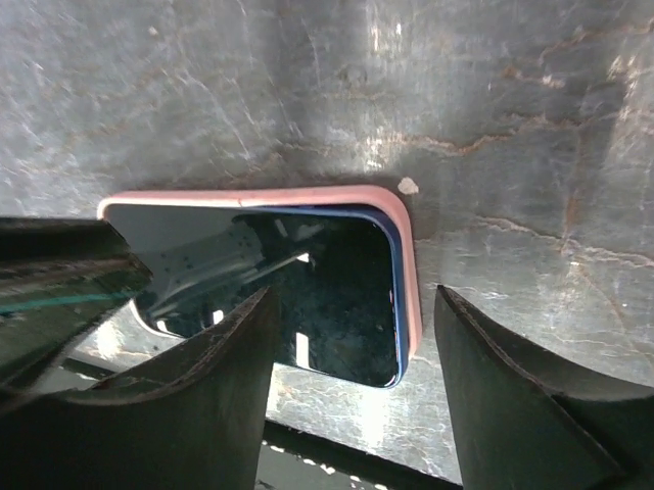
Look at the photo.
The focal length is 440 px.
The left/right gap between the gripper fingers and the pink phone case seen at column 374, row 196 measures 0.7 centimeters to the right.
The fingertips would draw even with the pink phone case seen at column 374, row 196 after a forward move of 3.0 centimeters.
